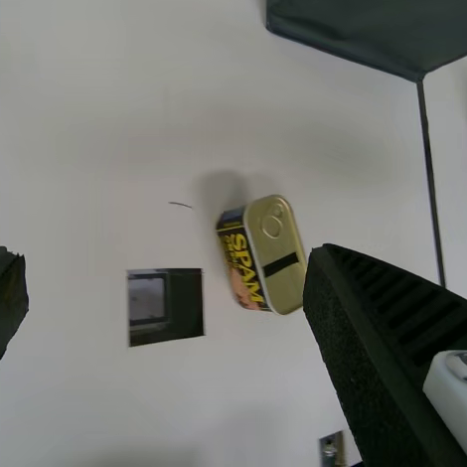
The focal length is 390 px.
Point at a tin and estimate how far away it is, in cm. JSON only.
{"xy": [263, 252], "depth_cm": 31.9}
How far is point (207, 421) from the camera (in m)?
0.332
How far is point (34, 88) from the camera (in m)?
0.291
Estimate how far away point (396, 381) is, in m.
0.069
